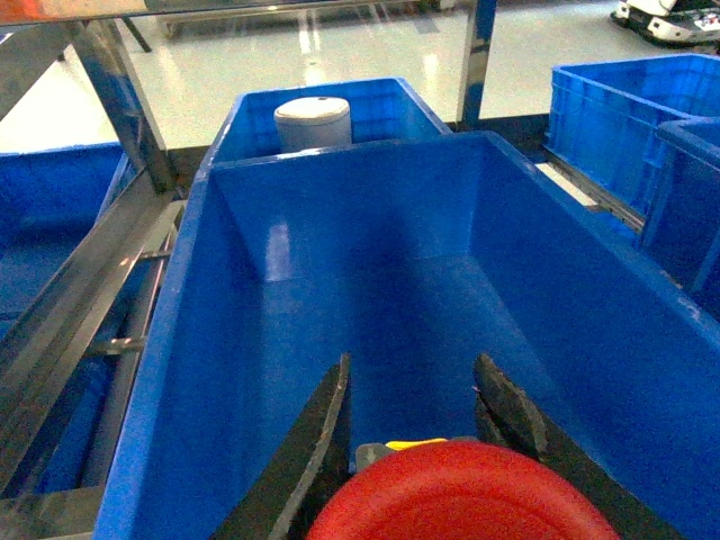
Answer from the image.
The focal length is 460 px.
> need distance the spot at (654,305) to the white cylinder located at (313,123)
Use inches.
26.3 inches.
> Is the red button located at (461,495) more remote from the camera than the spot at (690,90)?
No.
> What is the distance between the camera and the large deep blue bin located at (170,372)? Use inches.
11.0 inches.
